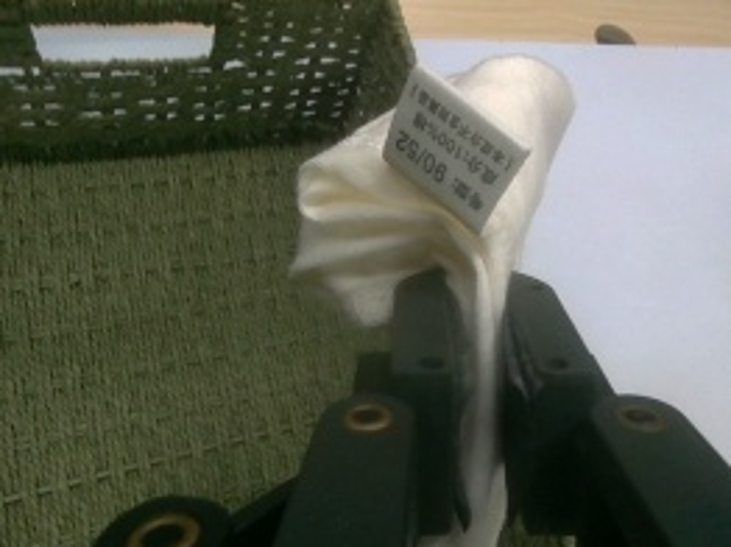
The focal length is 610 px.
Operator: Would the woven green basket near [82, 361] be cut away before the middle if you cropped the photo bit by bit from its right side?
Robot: no
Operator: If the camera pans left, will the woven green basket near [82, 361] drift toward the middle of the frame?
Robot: yes
